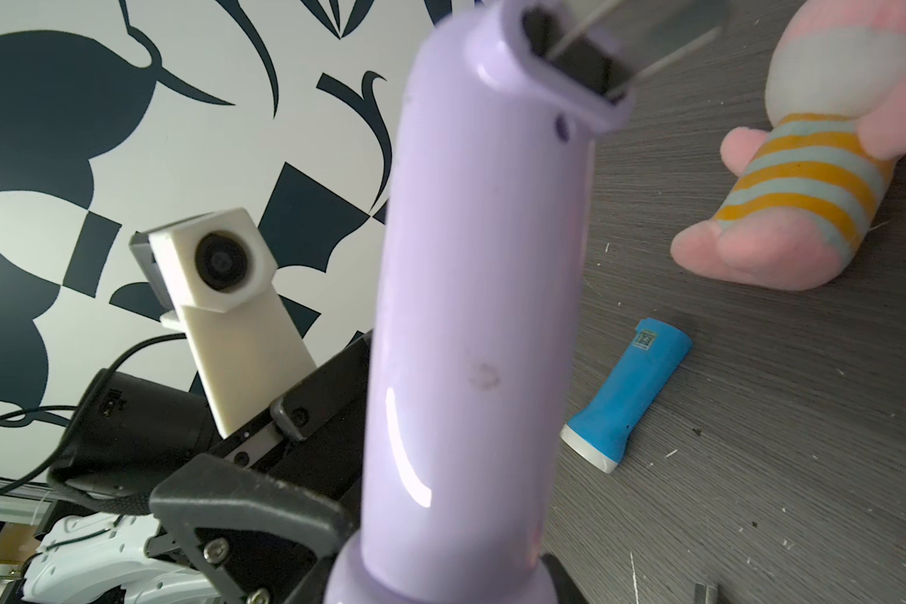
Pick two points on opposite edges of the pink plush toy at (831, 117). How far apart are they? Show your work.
True span ≈ 9.1 cm
Edge pixels: (769, 72), (894, 163)
Span in pixels = √((894 - 769)² + (163 - 72)²) = 155 px
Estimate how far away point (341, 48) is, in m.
0.515
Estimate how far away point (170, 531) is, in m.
0.125
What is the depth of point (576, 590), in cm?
8.5
